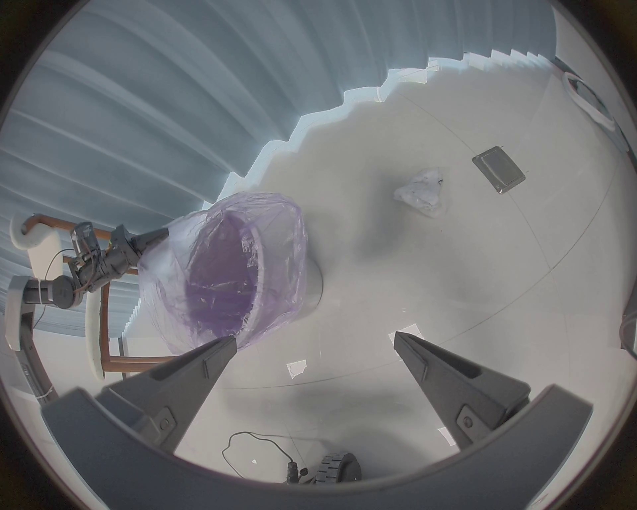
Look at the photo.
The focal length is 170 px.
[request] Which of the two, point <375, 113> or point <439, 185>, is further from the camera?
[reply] Point <375, 113>
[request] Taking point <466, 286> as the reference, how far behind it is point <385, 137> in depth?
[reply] 14.0 centimetres
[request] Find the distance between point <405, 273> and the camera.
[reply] 34.5 centimetres
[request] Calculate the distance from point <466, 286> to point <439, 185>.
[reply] 21.7 centimetres
